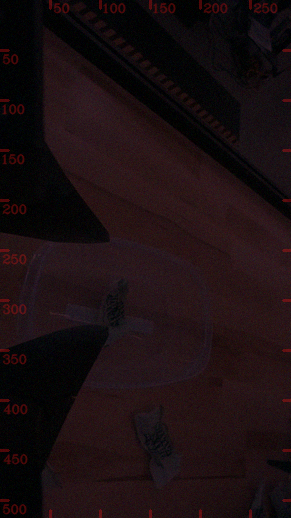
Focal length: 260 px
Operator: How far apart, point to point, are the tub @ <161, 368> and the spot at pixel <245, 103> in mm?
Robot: 2638 millimeters
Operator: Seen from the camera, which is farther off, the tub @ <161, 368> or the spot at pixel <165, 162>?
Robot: The spot at pixel <165, 162>
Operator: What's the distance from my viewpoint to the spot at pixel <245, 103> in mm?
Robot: 2246 millimeters
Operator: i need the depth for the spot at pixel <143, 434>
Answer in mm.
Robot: 208 millimeters
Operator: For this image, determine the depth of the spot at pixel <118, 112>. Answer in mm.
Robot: 277 millimeters
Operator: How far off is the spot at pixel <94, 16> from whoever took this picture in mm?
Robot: 1459 millimeters
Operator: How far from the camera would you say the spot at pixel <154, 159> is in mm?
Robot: 291 millimeters
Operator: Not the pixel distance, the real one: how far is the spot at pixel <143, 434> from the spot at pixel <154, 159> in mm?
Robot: 265 millimeters
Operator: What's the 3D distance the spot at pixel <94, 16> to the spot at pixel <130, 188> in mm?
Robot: 1792 millimeters
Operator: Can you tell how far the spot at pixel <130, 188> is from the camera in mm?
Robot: 263 millimeters
